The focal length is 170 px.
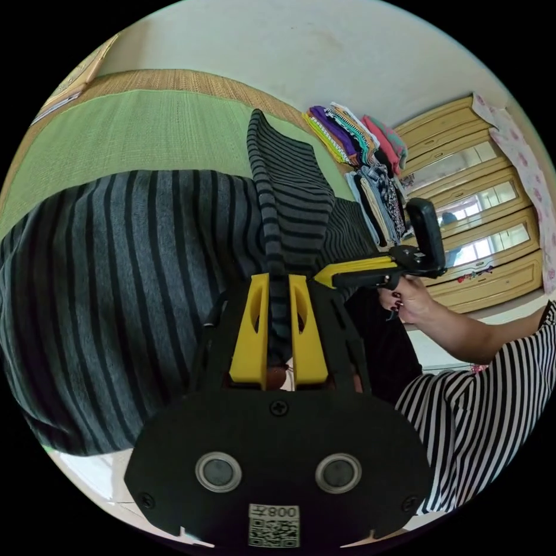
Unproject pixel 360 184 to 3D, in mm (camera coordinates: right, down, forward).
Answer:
(390, -447, 662)

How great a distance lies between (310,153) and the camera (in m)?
0.470

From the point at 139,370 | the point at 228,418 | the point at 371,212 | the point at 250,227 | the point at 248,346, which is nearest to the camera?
the point at 228,418

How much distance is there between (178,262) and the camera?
166 mm

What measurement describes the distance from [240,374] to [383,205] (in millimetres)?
849

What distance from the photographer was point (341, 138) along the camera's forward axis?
2.177 ft

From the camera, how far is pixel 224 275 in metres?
0.200

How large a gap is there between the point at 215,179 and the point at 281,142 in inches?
12.87

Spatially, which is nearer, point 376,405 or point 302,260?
point 376,405

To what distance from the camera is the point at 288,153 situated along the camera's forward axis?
0.395m

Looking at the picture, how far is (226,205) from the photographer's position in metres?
0.218

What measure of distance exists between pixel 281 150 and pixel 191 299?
0.437 metres

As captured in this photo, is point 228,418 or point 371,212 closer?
point 228,418

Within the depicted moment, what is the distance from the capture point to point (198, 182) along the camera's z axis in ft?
0.614

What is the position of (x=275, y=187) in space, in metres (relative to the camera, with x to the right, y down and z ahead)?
(-0.004, -0.176, 0.296)

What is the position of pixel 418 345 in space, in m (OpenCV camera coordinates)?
(1.483, 0.704, 1.290)

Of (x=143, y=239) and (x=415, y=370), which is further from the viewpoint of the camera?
(x=415, y=370)

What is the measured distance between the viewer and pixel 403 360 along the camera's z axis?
0.328 metres

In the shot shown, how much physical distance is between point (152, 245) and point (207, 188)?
106 mm

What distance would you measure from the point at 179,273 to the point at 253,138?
13.74 inches

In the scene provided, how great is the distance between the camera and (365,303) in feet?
1.486

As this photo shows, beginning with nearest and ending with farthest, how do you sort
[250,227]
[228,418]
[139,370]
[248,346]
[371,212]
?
[228,418], [248,346], [139,370], [250,227], [371,212]

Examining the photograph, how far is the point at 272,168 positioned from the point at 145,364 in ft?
1.361
